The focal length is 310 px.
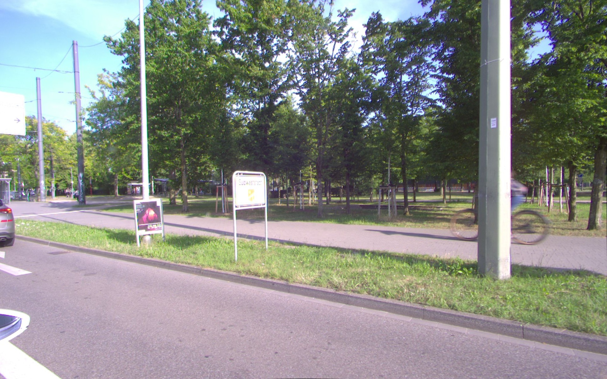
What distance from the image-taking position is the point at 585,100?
22.2 ft

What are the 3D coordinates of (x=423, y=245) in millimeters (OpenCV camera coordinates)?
(2755, 1108, 7137)

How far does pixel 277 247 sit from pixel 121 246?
4.38m

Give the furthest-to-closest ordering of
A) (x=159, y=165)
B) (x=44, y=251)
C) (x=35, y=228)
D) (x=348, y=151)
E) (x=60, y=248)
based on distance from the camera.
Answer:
(x=159, y=165)
(x=348, y=151)
(x=35, y=228)
(x=60, y=248)
(x=44, y=251)

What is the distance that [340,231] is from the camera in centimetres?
928

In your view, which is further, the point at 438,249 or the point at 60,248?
the point at 60,248

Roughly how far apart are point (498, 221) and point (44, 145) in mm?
46009

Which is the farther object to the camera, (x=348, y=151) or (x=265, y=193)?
(x=348, y=151)

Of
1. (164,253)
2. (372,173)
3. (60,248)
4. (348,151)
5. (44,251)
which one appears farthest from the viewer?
(372,173)

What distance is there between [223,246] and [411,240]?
4.62 m

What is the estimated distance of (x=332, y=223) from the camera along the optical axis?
11.3 meters

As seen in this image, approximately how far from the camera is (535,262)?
547cm

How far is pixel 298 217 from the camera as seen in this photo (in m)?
13.2

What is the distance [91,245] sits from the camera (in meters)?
8.56

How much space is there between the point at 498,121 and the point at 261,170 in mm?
11554

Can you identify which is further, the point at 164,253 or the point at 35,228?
the point at 35,228

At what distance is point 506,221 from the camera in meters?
4.60

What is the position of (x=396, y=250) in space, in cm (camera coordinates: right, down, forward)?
(198, 115, 665)

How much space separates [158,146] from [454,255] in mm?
15889

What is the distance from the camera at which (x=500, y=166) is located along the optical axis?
459 cm

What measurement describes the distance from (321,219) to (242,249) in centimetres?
553

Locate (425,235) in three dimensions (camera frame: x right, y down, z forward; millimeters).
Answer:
(3295, 1040, 8398)

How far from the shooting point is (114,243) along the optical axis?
28.2 feet
